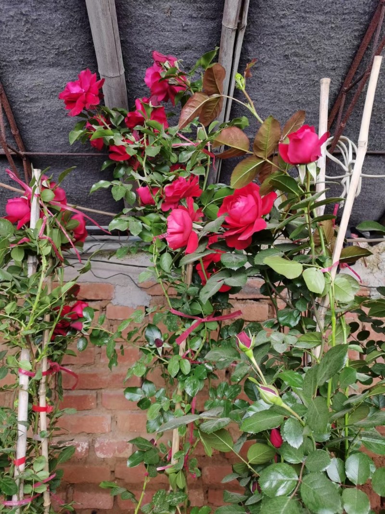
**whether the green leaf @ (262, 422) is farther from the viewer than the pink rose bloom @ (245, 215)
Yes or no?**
No

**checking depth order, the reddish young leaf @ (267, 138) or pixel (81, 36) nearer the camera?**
The reddish young leaf @ (267, 138)

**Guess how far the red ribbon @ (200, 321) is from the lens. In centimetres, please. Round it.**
About 114 cm

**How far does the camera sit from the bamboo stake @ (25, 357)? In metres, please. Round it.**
About 1.21 m

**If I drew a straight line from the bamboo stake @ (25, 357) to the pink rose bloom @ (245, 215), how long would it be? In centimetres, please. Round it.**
About 64 cm

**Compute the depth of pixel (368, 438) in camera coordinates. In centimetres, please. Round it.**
About 79 cm

